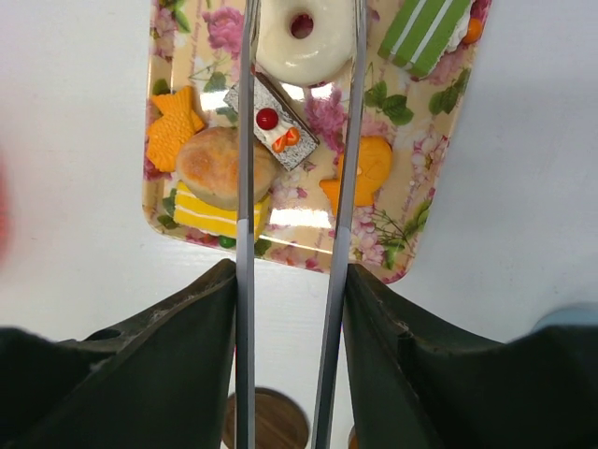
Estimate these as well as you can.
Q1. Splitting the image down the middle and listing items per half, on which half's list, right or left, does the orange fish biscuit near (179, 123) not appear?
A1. right

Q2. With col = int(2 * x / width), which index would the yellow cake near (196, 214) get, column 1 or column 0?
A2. column 0

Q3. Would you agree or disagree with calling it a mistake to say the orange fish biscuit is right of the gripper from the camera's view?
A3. agree

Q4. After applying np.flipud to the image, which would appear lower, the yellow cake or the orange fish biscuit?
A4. the orange fish biscuit

